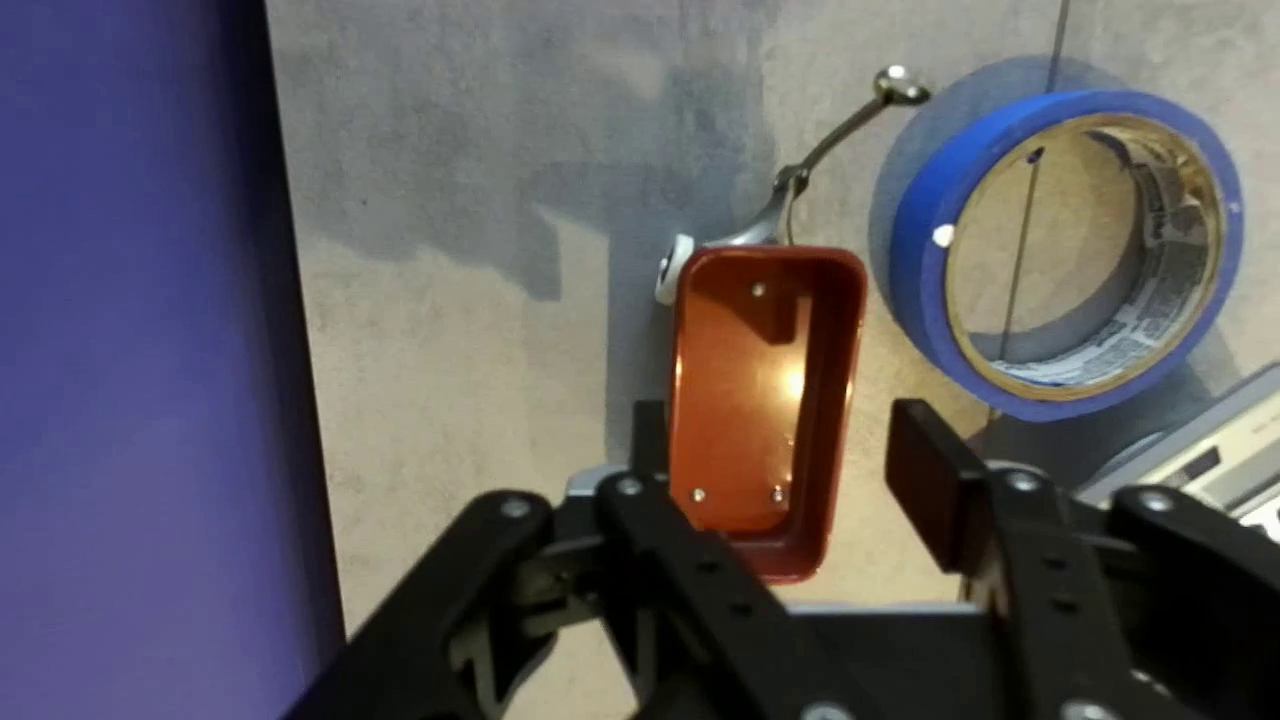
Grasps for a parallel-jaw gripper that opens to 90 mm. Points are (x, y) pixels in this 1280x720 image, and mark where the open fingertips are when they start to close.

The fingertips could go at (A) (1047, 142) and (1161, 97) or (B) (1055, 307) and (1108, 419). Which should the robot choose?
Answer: B

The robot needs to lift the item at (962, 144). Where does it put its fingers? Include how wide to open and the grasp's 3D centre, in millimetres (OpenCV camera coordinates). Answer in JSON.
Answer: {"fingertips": [[1079, 178], [1130, 59]], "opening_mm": 34, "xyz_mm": [134, -71, 214]}

